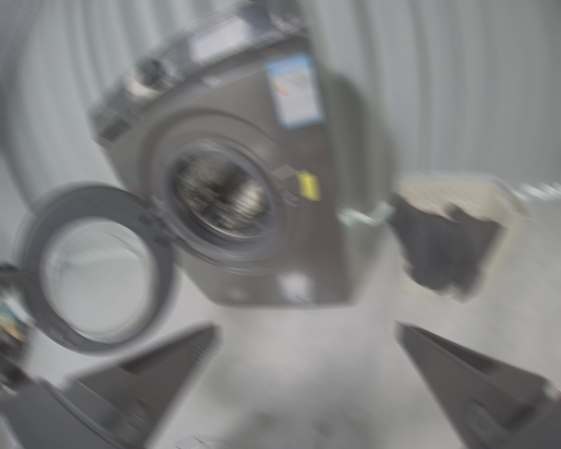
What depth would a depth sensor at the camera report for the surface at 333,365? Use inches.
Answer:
19.5
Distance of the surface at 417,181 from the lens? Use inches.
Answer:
22.0
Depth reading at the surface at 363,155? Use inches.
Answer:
31.5
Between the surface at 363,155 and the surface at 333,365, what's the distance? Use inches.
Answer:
32.9
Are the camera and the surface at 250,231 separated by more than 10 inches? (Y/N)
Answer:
Y
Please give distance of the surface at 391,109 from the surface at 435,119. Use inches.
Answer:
8.5
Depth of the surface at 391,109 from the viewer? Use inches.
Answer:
27.7
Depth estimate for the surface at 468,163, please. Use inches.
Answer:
27.2
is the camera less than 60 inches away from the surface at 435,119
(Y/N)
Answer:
Y
